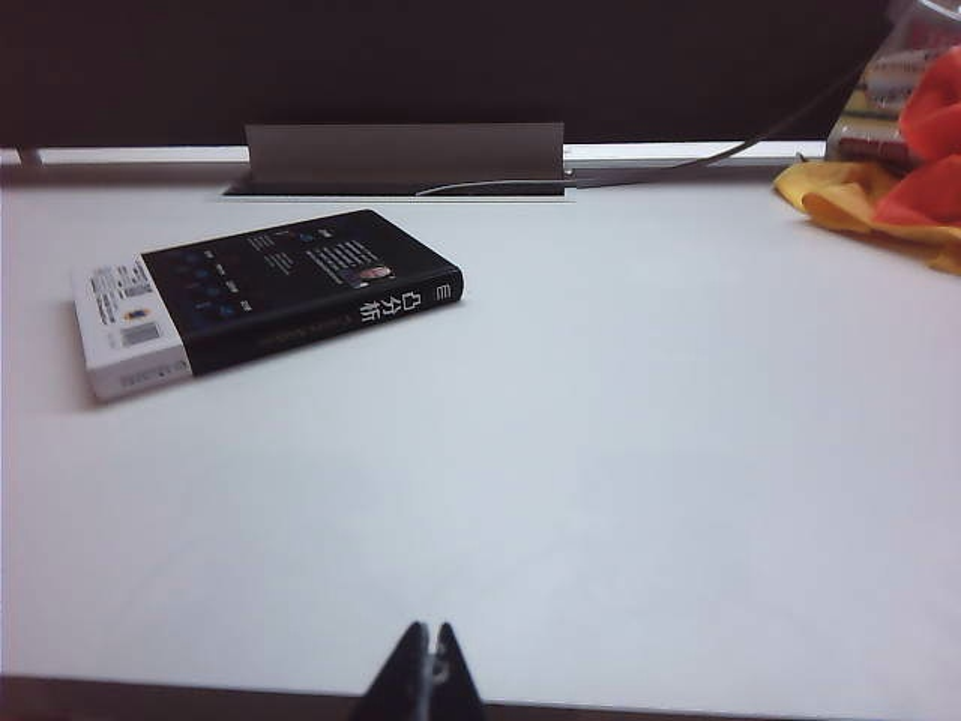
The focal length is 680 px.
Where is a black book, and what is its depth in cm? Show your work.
Location: (195, 308)
Endpoints: (83, 336), (425, 247)
Span in the image = √((425 - 83)² + (336 - 247)²) = 353 px
Actual span ≈ 24.1 cm
Distance from the camera = focal length × actual span / span in the image = 680 × 24.1 / 353 = 46.4 cm
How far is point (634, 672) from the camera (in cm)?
24.6
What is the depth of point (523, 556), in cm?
29.4
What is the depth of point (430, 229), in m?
0.643
